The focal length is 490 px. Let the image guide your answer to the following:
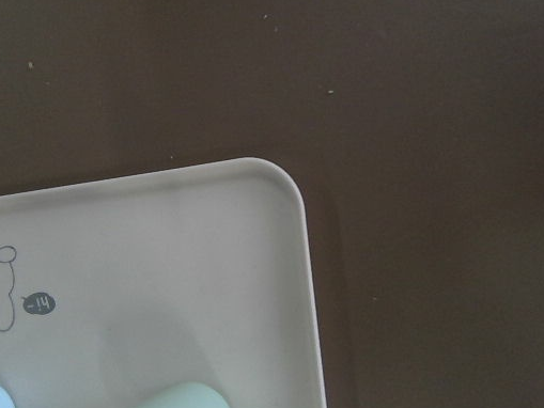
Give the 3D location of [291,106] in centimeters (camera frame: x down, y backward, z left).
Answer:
(-5.9, -30.1, -1.2)

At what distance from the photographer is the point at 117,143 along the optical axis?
1.100ft

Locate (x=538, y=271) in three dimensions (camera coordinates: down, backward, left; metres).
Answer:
(0.036, -0.268, -0.142)

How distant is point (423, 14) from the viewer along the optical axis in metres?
0.278

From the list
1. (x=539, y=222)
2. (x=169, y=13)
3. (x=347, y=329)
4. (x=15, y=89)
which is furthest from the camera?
(x=15, y=89)

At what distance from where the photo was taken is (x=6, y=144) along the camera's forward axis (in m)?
0.361

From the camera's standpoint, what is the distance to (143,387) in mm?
336

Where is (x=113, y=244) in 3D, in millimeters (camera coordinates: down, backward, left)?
(28, -338, 109)

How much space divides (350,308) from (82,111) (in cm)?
22.4

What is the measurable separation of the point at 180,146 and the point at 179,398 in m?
0.158

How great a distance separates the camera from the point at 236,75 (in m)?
0.310

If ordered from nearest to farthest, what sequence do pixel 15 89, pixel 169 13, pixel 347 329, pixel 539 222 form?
pixel 539 222 → pixel 347 329 → pixel 169 13 → pixel 15 89

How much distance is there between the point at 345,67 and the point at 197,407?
0.721 ft

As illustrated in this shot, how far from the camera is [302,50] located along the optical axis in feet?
0.977

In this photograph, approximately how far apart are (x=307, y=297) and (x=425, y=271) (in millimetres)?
71

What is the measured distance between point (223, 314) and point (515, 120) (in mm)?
205

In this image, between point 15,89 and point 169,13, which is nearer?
point 169,13

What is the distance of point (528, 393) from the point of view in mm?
271

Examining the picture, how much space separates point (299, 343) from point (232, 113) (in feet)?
0.489

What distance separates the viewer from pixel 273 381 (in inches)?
12.19

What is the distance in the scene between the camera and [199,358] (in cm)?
32.4

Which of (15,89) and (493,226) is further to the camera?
(15,89)

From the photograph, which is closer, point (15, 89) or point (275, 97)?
point (275, 97)
